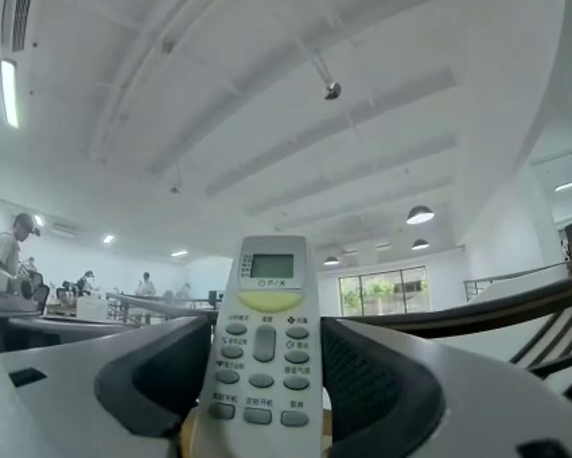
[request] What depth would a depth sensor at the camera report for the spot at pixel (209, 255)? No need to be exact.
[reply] about 632 cm
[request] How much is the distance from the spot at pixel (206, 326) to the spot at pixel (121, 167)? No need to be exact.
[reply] about 511 cm
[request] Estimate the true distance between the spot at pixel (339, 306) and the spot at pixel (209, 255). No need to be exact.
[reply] about 487 cm
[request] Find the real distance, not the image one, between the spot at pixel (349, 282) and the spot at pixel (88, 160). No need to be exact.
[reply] about 831 cm
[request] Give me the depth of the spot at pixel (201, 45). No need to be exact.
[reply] about 175 cm
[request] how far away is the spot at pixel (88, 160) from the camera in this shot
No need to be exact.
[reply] about 296 cm
